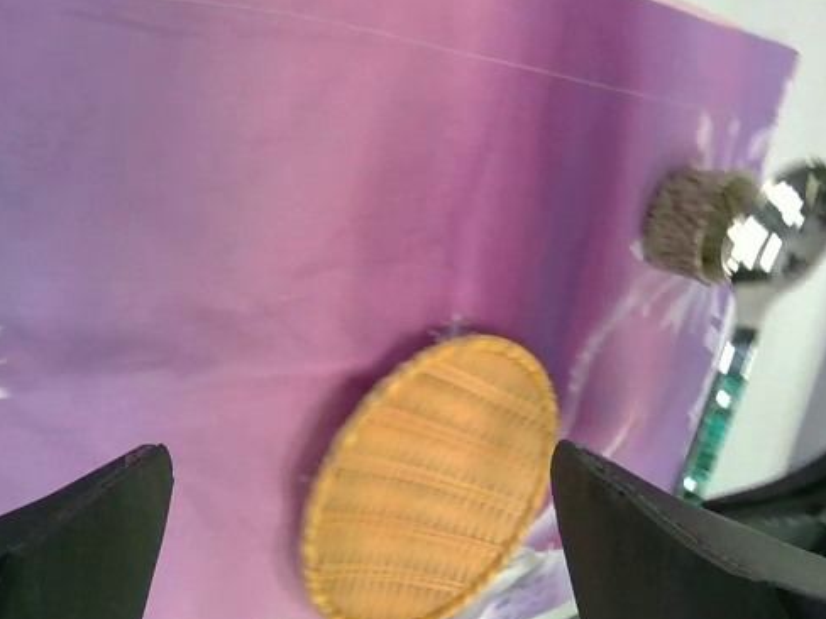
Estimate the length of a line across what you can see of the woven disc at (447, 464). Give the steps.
Real span ≈ 17.4 cm
Edges: (327, 618), (533, 357)
Span in pixels = sqrt((533 - 327)^2 + (618 - 357)^2) = 333 px
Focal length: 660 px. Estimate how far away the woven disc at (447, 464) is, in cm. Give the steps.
Distance from the camera = focal length * real span / span in pixels = 660 * 17.4 / 333 = 34.5 cm
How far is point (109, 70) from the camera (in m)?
0.21
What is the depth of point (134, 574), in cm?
12.6
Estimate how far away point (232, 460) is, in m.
0.28
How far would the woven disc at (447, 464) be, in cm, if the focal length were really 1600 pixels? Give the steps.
Distance from the camera = focal length * real span / span in pixels = 1600 * 17.4 / 333 = 83.6 cm
